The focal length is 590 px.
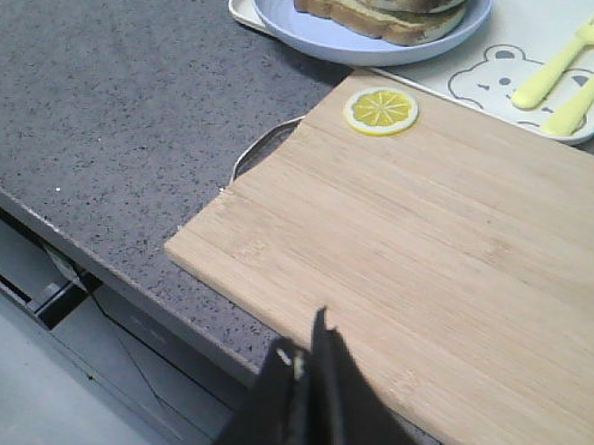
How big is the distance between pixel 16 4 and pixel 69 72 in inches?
6.47

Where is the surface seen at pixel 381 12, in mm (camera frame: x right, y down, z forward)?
(75, -187, 529)

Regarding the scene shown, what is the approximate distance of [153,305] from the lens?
0.401 meters

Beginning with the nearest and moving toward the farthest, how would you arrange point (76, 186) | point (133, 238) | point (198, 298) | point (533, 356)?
1. point (533, 356)
2. point (198, 298)
3. point (133, 238)
4. point (76, 186)

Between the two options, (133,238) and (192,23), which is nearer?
(133,238)

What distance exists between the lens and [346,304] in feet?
1.183

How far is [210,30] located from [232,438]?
570mm

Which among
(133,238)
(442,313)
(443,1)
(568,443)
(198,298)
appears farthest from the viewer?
(443,1)

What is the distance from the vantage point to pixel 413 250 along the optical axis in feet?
1.253

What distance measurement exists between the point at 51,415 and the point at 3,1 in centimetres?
85.6

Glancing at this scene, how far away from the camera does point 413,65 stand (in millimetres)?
529

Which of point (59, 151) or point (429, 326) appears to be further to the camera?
point (59, 151)

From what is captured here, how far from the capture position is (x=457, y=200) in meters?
0.406

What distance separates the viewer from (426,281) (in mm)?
366

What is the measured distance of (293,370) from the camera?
0.097 m

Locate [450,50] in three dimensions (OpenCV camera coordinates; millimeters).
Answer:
(139, -156, 538)

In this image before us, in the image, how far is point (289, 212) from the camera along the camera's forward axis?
0.412 metres

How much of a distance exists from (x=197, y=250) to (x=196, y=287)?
0.025 metres

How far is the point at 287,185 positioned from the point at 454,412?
0.636 feet

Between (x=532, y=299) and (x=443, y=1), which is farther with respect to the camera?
(x=443, y=1)

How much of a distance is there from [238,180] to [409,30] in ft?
0.688

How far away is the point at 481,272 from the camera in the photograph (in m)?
0.367

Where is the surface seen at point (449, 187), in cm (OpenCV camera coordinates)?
(10.7, -2.4, 41.4)
